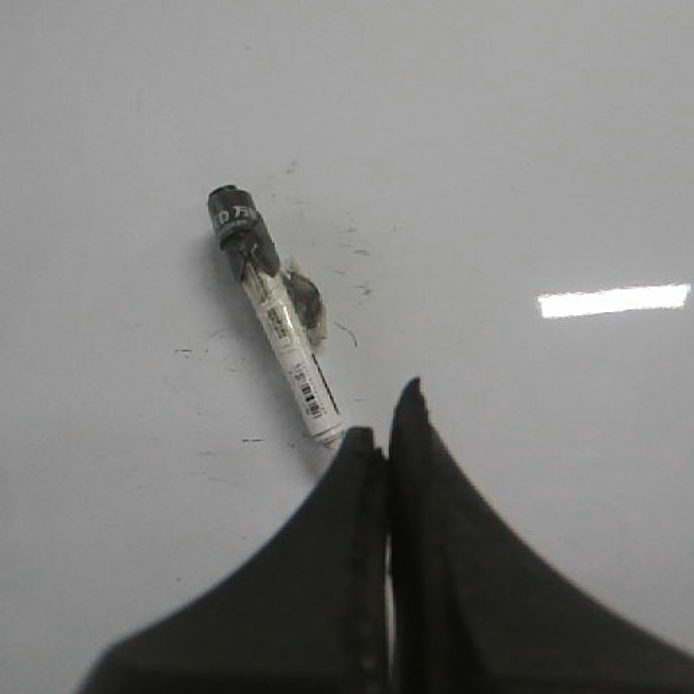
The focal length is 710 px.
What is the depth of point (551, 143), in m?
0.328
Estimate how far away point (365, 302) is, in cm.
32.4
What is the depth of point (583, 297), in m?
0.321
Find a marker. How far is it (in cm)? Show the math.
Position in the image: (240, 230)
Edge pixels: (221, 187), (333, 439)
Span in the image = √((333 − 221)² + (439 − 187)²) = 276 px
Actual span ≈ 11.6 cm
Distance = focal length × actual span / span in the image = 710 × 11.6 / 276 = 29.8 cm
